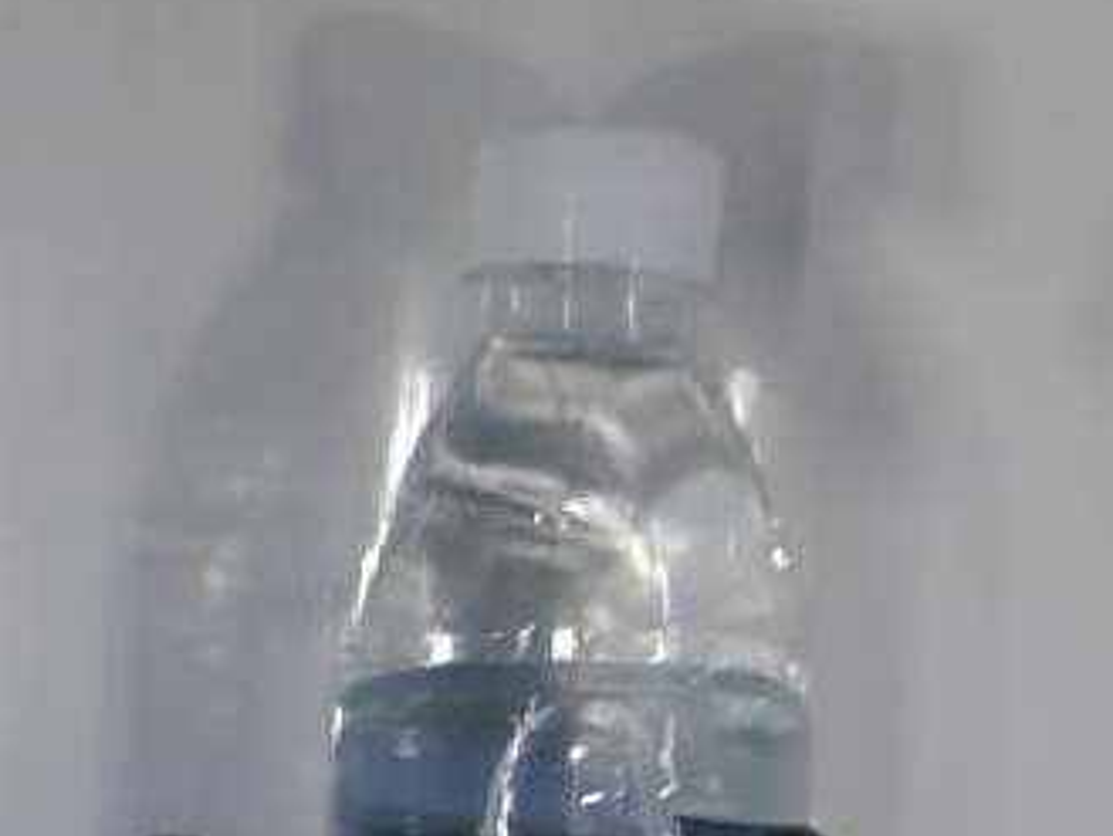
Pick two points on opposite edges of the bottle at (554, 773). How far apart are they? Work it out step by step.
True span ≈ 5.9 cm
Edge pixels: (336, 765), (806, 784)
Span in the image = √((806 - 336)² + (784 - 765)²) = 470 px
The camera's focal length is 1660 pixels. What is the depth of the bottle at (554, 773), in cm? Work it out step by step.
Depth = focal length · true span / span in the image = 1660 · 5.9 / 470 = 20.8 cm
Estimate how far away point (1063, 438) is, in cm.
23.8
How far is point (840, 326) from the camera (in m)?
0.237
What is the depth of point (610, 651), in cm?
19.4
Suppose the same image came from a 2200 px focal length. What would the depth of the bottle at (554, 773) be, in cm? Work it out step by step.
Depth = focal length · true span / span in the image = 2200 · 5.9 / 470 = 27.6 cm
